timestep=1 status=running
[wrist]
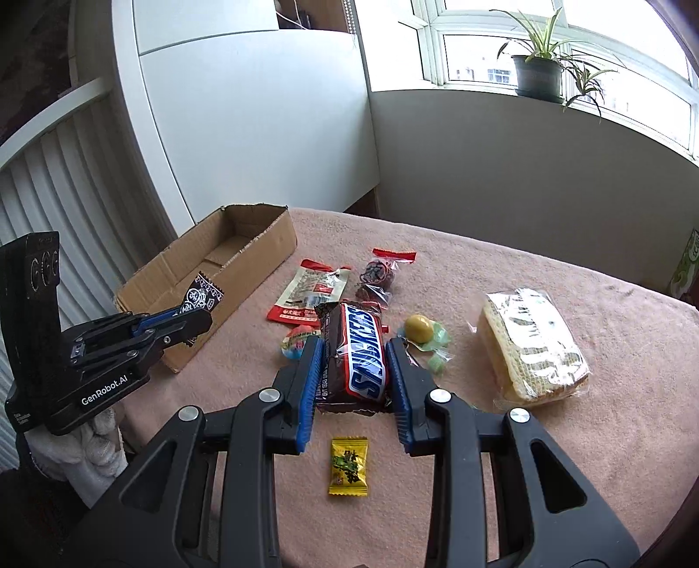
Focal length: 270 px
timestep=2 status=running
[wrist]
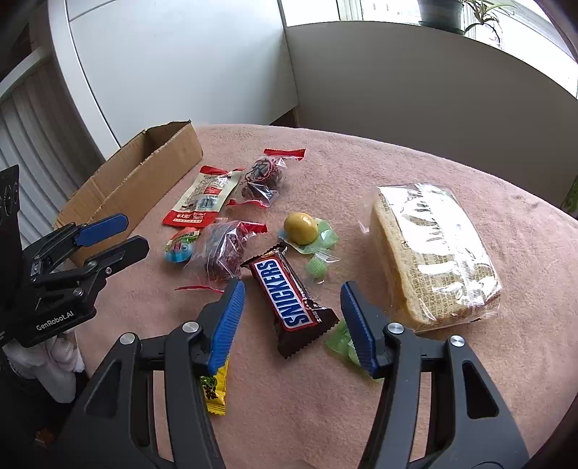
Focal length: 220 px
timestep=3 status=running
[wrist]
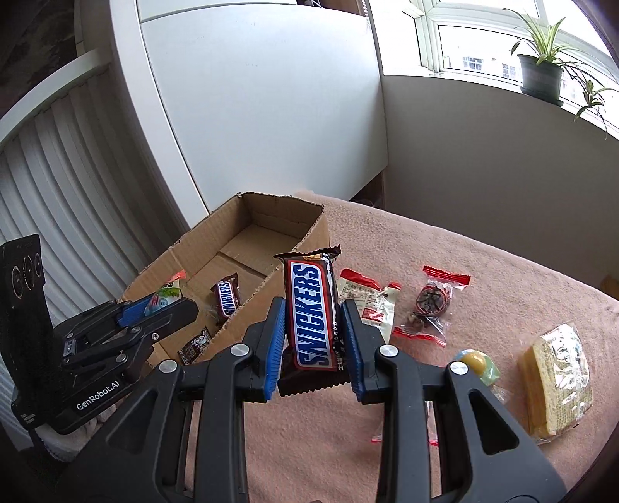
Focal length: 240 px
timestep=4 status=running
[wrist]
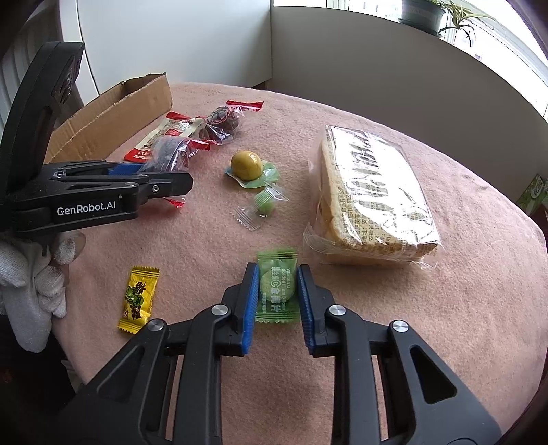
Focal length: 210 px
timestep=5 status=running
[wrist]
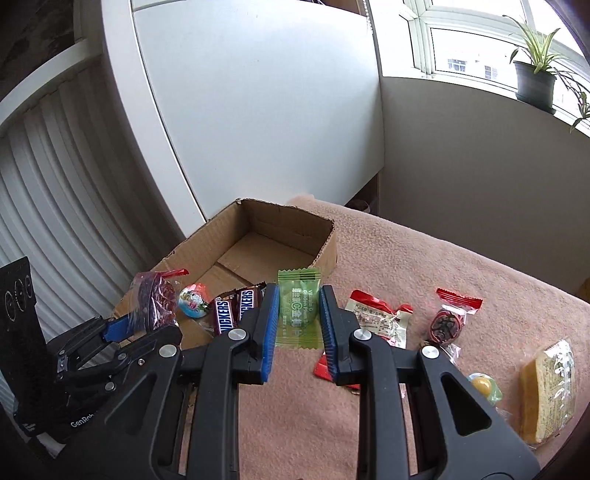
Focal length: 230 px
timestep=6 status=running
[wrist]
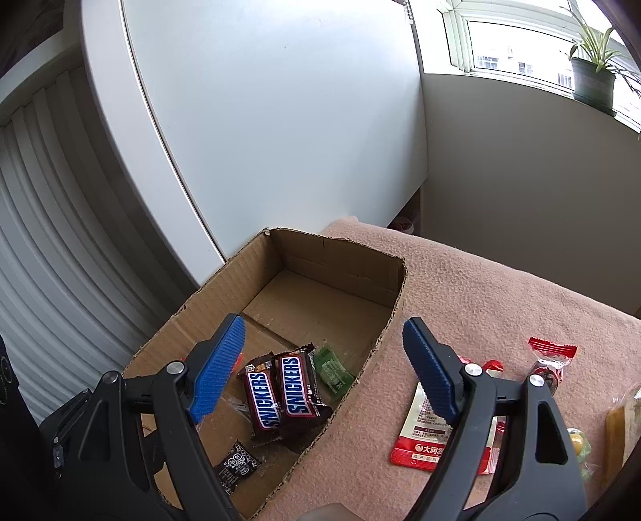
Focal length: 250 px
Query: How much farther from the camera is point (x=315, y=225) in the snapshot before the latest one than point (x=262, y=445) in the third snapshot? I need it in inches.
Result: 4.8 inches.
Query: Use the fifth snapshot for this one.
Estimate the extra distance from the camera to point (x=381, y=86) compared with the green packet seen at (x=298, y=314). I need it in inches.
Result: 17.6 inches.
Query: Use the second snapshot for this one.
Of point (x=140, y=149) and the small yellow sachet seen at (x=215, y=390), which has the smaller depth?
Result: The small yellow sachet seen at (x=215, y=390).
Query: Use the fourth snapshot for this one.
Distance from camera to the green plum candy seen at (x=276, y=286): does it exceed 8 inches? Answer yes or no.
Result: No.
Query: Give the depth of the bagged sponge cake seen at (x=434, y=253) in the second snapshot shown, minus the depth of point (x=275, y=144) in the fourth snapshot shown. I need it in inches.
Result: -3.8 inches.
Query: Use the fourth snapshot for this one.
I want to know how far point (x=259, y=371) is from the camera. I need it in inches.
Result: 3.7 inches.
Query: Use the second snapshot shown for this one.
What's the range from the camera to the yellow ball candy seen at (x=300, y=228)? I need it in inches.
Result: 7.0 inches.
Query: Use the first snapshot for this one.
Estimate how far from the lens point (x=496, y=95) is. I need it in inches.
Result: 19.7 inches.
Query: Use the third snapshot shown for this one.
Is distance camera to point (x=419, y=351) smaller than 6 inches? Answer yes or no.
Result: No.
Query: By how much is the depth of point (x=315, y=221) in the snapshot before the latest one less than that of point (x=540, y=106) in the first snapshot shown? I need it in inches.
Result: 7.0 inches.
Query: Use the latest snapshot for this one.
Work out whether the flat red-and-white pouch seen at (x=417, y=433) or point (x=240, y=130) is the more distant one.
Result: Point (x=240, y=130).
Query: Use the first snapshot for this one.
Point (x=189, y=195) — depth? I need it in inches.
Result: 14.9 inches.
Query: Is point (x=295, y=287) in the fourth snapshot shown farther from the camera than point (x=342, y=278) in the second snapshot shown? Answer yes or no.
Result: No.
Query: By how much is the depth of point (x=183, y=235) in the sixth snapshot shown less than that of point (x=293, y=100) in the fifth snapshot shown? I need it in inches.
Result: 6.1 inches.
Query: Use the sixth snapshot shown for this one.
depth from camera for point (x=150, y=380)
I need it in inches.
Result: 2.5 inches.
